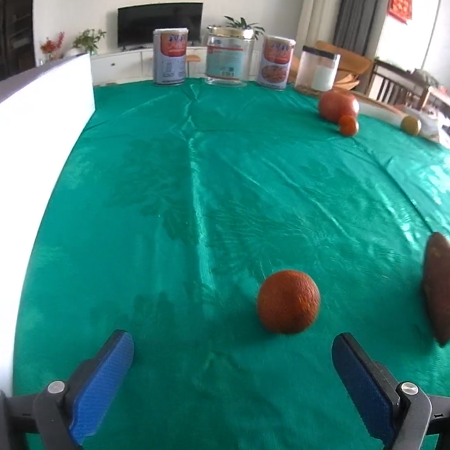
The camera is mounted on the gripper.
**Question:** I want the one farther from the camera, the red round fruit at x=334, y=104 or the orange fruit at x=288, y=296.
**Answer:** the red round fruit

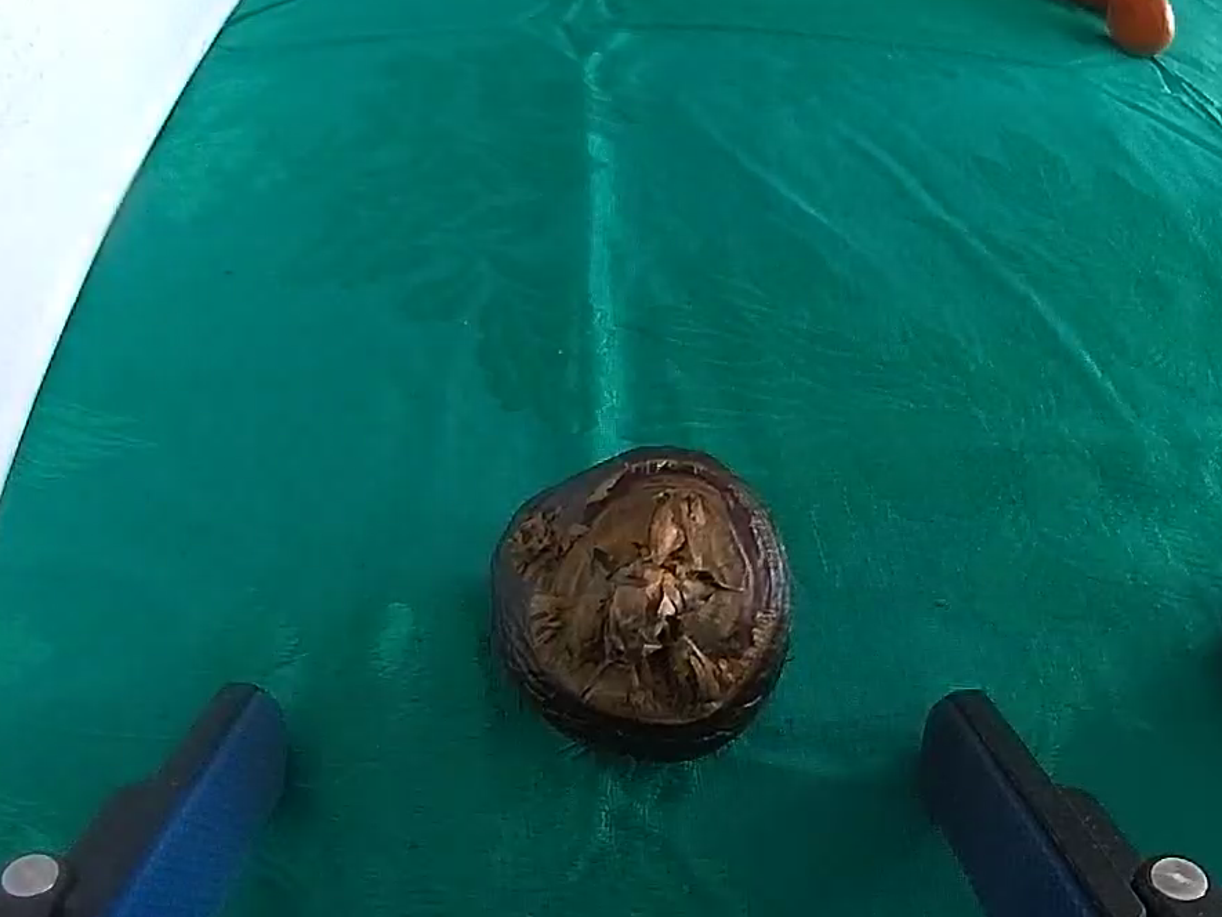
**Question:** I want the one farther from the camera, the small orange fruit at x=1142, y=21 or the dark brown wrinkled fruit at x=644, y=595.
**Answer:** the small orange fruit

